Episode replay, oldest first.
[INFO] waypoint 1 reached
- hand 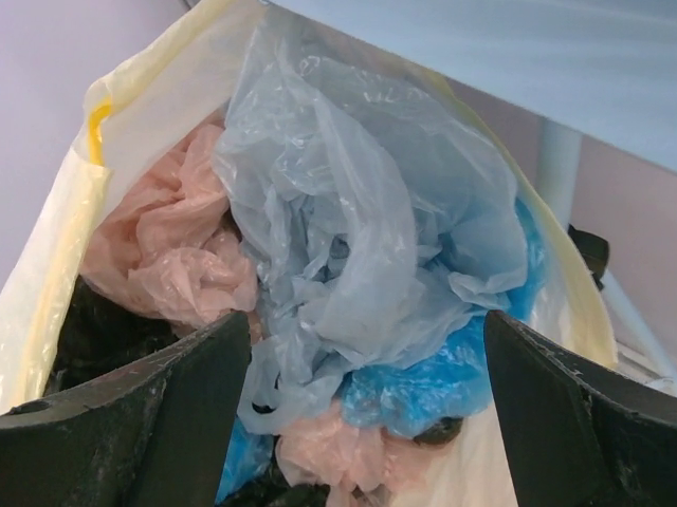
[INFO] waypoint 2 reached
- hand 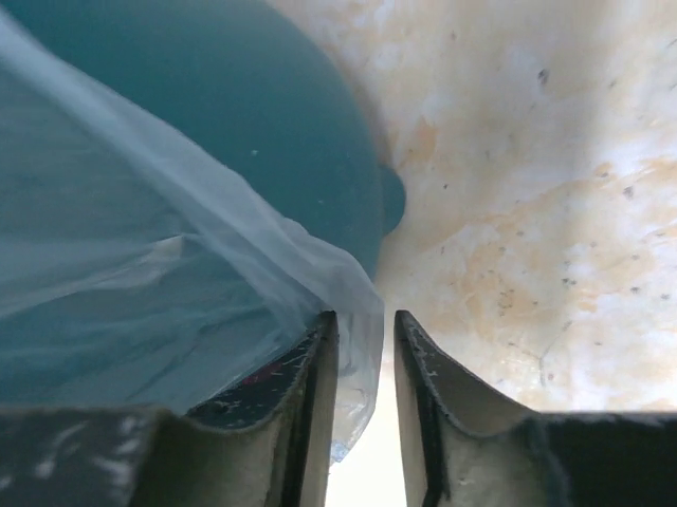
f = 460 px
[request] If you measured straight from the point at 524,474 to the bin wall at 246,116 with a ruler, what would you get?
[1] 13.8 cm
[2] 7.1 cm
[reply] 1
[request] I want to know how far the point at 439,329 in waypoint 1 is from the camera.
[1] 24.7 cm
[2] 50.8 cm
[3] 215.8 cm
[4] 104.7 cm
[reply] 1
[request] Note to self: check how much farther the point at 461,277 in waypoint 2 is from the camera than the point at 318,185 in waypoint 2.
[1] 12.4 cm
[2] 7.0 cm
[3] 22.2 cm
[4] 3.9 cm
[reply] 4
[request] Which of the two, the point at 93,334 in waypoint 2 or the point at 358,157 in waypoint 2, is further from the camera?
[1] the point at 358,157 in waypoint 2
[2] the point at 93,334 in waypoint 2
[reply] 1
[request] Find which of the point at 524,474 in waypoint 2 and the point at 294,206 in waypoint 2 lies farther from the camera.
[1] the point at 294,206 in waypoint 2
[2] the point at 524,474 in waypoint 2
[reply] 1
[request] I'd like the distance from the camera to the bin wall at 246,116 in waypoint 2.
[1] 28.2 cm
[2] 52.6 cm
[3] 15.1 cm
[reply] 3
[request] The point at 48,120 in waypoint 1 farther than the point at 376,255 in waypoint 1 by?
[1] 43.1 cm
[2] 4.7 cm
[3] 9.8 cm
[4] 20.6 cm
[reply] 4
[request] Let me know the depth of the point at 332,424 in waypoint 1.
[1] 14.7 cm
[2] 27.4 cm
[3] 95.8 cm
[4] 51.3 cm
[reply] 2
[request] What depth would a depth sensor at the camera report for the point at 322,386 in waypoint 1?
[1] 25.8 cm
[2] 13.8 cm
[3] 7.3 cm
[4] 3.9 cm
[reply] 1
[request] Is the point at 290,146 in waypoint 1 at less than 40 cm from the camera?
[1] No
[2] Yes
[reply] 2
